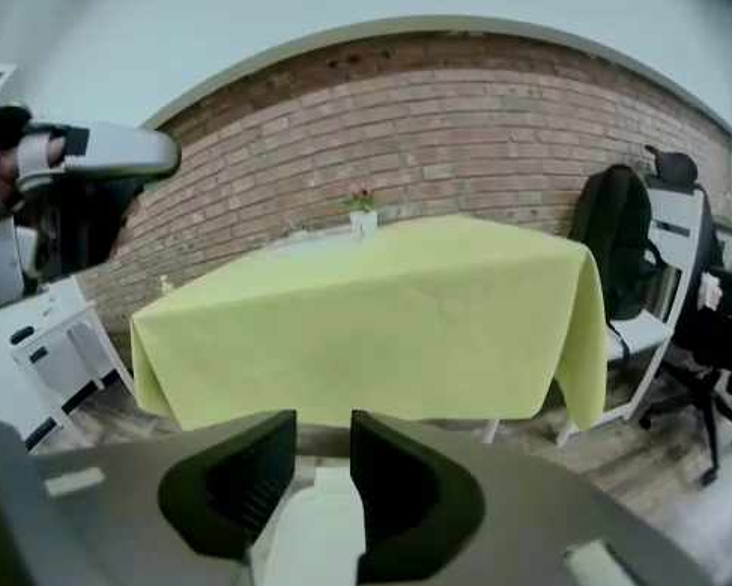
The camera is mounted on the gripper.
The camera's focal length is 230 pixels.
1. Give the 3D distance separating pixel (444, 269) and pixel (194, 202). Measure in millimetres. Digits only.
1049
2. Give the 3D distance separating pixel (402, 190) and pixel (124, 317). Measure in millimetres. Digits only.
1879
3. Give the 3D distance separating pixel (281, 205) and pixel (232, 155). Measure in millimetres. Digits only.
299
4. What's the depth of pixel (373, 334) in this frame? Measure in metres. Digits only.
0.296
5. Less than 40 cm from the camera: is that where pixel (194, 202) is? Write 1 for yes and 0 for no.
0
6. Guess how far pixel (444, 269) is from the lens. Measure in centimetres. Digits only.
27.0
